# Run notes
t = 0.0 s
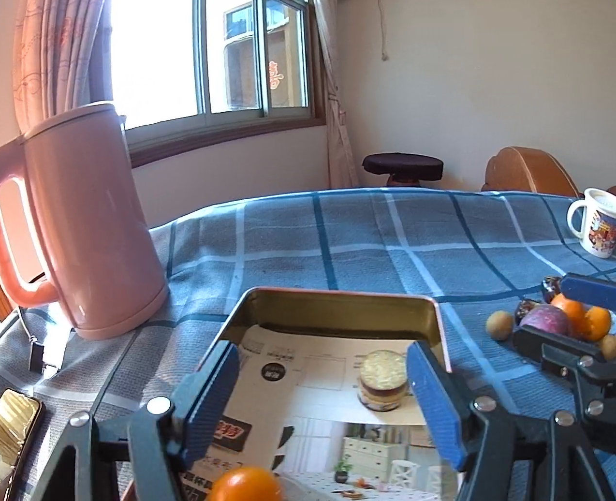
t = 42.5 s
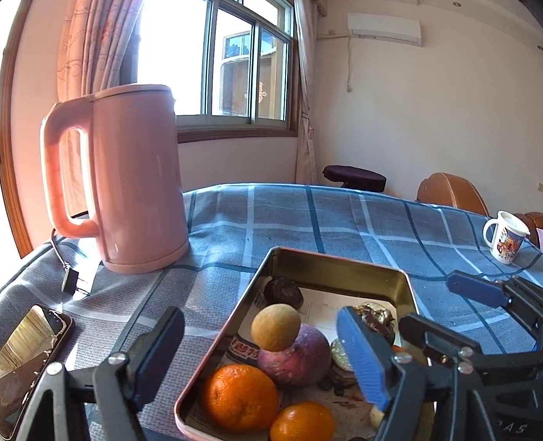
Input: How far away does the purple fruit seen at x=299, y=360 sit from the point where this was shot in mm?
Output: 123
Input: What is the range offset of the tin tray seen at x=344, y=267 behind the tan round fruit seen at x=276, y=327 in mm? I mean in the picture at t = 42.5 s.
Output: 123
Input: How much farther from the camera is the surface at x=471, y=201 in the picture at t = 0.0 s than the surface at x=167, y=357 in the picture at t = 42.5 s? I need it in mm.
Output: 325
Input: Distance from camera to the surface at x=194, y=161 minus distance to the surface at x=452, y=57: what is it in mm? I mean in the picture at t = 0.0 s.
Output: -599
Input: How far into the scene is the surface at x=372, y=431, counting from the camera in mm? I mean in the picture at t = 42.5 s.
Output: 105
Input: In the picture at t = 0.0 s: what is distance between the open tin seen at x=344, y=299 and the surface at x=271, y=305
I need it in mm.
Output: 63
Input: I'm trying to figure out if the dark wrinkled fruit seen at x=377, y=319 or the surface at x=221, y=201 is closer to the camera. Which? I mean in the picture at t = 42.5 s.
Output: dark wrinkled fruit seen at x=377, y=319
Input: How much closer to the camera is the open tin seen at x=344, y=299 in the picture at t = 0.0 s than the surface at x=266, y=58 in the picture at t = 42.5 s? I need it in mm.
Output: 1593
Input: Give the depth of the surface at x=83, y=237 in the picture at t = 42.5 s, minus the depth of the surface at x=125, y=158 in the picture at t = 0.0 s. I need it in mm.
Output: -39
